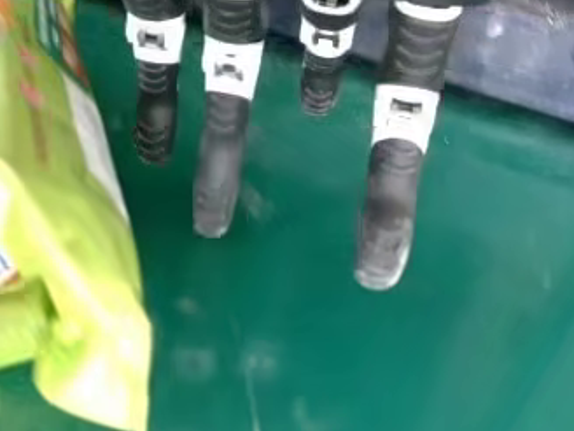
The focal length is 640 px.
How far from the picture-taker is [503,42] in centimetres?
20.0

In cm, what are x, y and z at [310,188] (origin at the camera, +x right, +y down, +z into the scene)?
(0.6, -0.7, 17.4)

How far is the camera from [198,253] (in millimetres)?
156

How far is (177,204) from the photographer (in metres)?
0.166

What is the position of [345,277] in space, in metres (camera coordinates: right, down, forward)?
(0.014, 0.015, 0.156)

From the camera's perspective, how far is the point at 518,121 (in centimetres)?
20.3

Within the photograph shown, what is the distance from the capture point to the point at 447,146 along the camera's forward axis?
0.628 feet

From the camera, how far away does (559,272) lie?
161 mm

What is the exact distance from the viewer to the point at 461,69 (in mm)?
210

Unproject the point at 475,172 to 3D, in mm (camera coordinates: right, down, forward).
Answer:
(55, -12, 184)

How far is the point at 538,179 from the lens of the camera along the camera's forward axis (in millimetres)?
184

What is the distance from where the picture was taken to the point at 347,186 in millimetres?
177
